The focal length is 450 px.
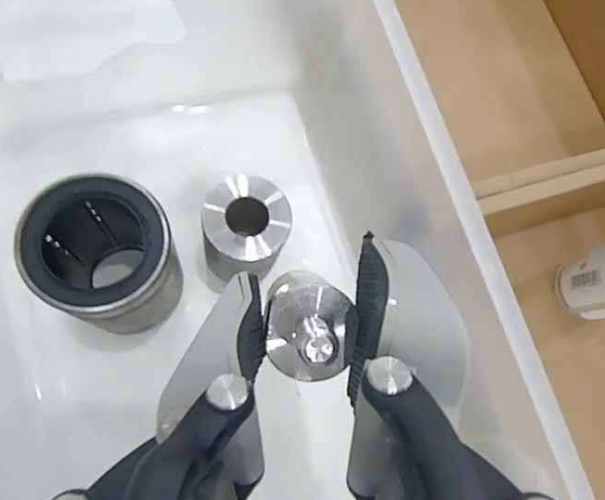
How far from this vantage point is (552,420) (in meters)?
0.135

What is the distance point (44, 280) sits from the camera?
5.90 inches

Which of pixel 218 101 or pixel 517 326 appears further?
pixel 218 101

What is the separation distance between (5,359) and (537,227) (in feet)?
0.983

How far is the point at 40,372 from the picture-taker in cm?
20.5

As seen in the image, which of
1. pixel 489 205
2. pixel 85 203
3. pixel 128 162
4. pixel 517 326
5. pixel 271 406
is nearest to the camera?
pixel 517 326

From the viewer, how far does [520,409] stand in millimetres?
143

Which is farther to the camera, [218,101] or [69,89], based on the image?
[218,101]

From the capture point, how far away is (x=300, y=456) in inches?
8.42

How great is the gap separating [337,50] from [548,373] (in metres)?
0.211

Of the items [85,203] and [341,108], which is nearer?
[85,203]

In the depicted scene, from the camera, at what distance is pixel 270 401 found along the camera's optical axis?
0.219 meters

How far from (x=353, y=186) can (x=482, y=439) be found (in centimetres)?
13.4

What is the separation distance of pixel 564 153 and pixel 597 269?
96 mm

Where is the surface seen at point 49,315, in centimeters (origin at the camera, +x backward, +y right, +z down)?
(-21.3, -12.2, 3.2)

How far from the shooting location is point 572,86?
0.308 m

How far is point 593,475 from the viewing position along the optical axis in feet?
0.764

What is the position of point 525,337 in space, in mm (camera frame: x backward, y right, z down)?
(-142, 73, 30)

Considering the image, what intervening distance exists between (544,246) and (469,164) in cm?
7.0

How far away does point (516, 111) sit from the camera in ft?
0.963

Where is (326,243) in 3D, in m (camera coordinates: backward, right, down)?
(-0.247, 0.011, -0.003)

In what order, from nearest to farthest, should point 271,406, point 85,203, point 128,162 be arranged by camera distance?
point 85,203 → point 271,406 → point 128,162

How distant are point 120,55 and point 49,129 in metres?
0.061
